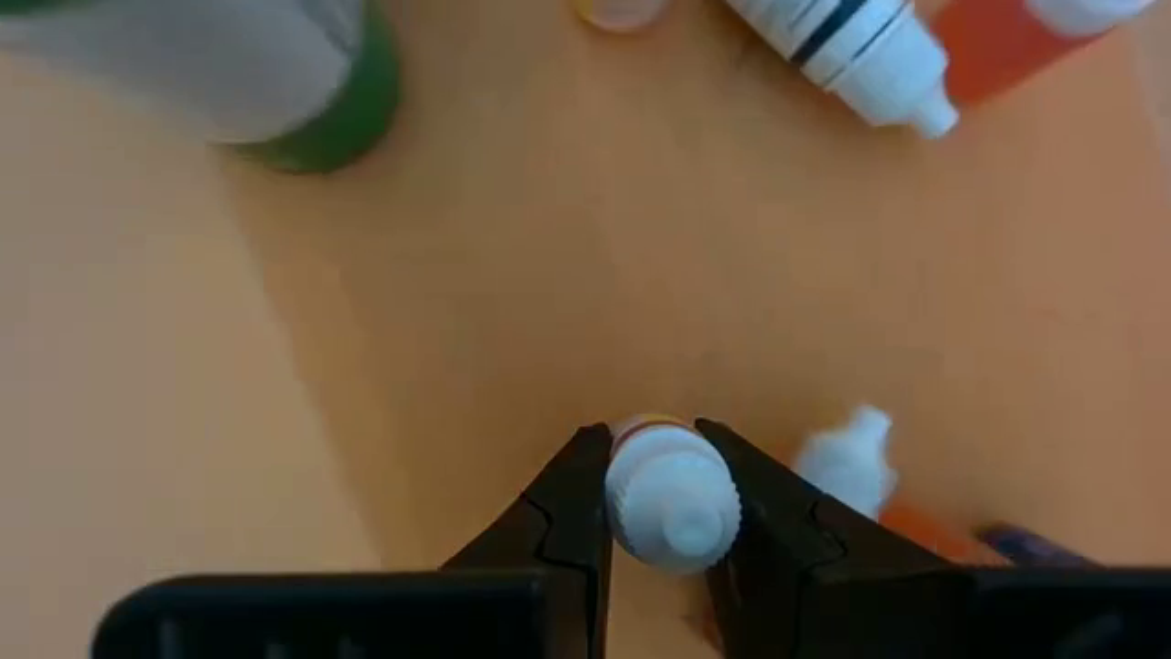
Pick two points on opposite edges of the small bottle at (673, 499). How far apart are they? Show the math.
Actual size: about 1.9 cm
Edge pixels: (673, 420), (673, 572)
Size in the image = 572 - 420 = 152 px
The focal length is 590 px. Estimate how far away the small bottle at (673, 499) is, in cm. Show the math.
Distance from the camera = focal length * actual size / size in the image = 590 * 1.9 / 152 = 7.4 cm
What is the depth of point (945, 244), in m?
0.115
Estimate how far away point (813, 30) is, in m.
0.099
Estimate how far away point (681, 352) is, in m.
0.114
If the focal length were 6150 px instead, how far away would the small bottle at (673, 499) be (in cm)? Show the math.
Distance from the camera = focal length * actual size / size in the image = 6150 * 1.9 / 152 = 76.9 cm
